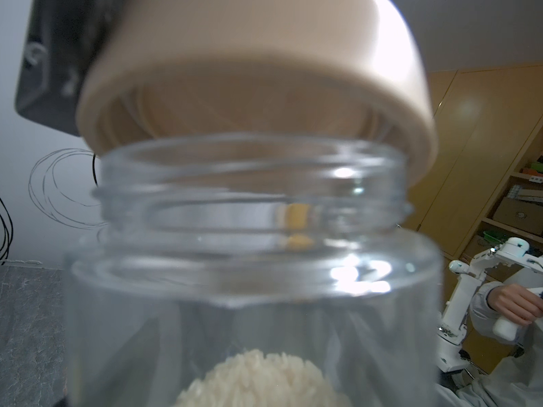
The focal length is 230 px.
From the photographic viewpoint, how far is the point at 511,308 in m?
0.671

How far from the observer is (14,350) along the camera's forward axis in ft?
1.069

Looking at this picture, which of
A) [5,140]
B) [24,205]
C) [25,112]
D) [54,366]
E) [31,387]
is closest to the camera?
[25,112]

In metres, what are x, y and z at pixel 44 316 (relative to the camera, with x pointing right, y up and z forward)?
(-0.435, -0.202, 0.389)

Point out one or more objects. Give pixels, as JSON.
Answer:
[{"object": "clear jar", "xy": [250, 282]}, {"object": "moldy rice", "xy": [261, 377]}]

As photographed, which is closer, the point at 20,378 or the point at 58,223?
the point at 20,378

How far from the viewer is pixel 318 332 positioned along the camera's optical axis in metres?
0.131

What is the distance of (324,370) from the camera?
0.257 feet

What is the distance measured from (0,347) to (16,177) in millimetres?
323

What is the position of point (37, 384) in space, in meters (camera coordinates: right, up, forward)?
(-0.355, -0.257, 0.305)

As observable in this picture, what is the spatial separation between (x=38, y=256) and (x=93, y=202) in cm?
18.9

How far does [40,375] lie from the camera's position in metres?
0.314

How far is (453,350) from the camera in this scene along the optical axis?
76.0cm

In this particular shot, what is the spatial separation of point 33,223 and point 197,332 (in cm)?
61.5

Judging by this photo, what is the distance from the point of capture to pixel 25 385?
0.298 metres

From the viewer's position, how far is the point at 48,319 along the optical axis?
15.25 inches

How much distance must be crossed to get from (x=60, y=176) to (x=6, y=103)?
0.507 feet

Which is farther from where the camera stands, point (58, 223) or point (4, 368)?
point (58, 223)
